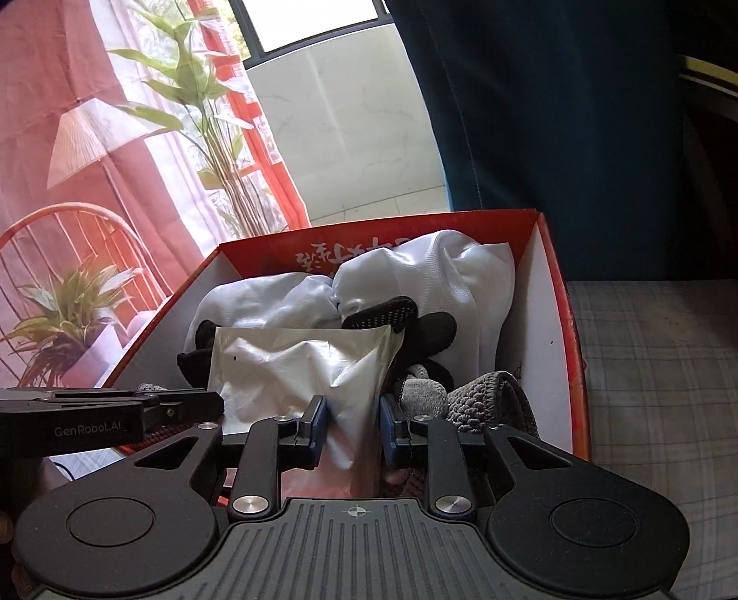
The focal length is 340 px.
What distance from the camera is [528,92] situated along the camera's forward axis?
235 mm

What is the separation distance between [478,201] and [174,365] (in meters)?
0.346

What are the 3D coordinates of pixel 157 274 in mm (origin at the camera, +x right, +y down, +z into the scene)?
(-386, -96, 605)

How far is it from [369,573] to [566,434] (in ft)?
0.350

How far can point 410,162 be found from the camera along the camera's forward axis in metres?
1.790

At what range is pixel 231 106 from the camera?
0.710 m

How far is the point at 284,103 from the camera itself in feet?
5.244

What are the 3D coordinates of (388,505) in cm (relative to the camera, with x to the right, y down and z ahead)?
(0.7, 3.4, 5.7)

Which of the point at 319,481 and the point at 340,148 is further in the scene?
the point at 340,148

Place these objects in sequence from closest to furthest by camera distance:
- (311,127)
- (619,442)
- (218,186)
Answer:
(619,442), (218,186), (311,127)

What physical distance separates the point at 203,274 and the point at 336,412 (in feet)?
0.801

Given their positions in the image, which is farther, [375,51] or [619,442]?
[375,51]

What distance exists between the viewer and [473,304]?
0.571ft

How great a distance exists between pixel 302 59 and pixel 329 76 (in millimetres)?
185

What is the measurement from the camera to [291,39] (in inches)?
56.10

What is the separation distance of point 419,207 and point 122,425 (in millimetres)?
1801

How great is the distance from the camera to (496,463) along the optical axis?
7.2 centimetres

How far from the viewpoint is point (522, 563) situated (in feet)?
0.126

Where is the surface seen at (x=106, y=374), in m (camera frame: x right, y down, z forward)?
(-0.430, 0.090, 0.488)

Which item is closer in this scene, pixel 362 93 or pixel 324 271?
pixel 324 271

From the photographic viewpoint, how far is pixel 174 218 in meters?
0.626

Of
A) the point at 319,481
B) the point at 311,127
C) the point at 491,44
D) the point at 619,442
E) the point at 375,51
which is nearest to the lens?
the point at 319,481
